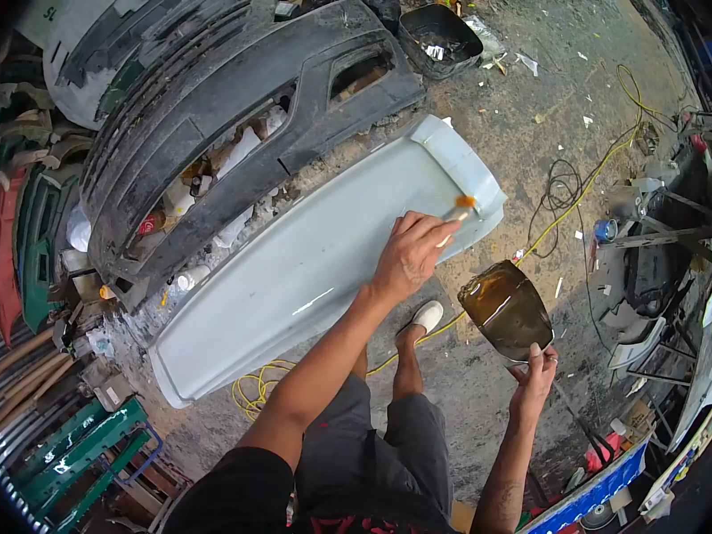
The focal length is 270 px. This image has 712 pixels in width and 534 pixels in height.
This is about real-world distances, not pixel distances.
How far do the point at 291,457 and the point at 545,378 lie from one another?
0.378m

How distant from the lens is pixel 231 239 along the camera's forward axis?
3.790 ft

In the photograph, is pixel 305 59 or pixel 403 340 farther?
pixel 403 340

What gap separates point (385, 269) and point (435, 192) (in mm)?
176

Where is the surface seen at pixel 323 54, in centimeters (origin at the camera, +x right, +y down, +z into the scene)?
(-10.2, -62.5, 62.4)

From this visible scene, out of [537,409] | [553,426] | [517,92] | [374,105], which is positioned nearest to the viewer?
[537,409]

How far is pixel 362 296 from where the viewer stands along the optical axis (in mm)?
401

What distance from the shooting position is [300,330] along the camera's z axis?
0.598 meters

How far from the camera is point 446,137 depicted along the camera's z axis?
0.418 meters

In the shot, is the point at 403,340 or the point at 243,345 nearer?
the point at 243,345

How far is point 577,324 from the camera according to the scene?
44.94 inches

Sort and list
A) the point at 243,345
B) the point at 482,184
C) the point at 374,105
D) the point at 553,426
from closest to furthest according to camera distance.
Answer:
the point at 482,184 → the point at 243,345 → the point at 374,105 → the point at 553,426

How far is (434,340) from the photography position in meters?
1.230

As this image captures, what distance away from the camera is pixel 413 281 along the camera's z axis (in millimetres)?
367

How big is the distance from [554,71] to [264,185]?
157.6cm

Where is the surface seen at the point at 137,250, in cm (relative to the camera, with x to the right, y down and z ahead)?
(-108.8, -8.3, 104.0)

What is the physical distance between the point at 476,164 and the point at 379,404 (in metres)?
1.282

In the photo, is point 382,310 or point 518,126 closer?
point 382,310

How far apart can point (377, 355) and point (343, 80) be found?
51.78 inches

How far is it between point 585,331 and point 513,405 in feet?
4.418

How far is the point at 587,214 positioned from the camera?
102.3 centimetres

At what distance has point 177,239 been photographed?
78.2cm

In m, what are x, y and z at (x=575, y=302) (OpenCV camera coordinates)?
(1.192, 0.194, 1.121)
